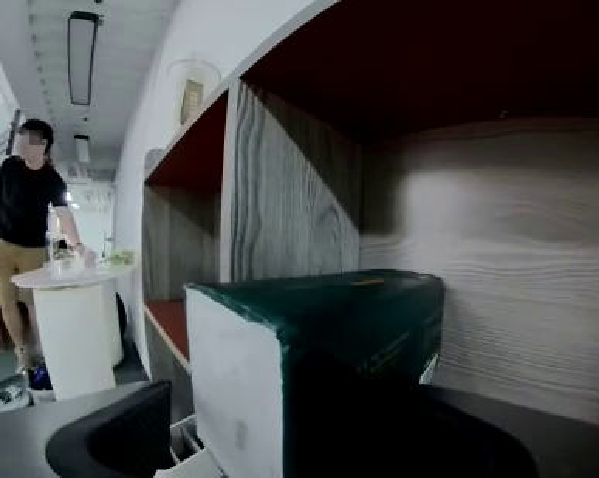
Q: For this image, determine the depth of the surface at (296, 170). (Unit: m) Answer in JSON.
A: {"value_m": 0.154}
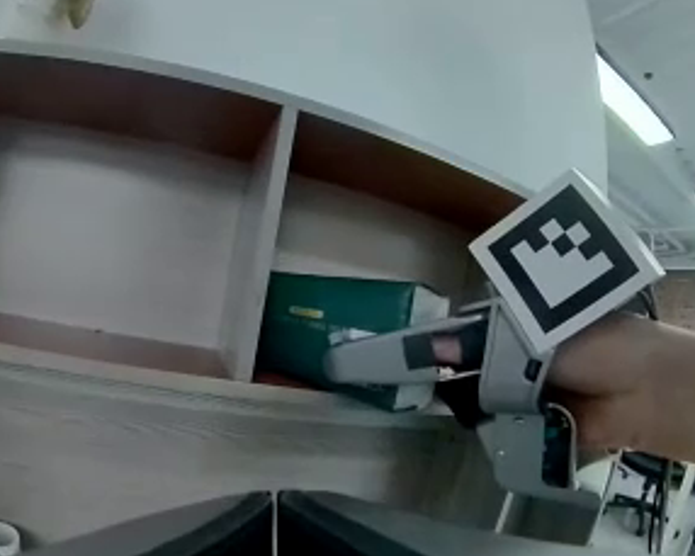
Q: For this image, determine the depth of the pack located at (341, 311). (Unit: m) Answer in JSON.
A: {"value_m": 0.254}
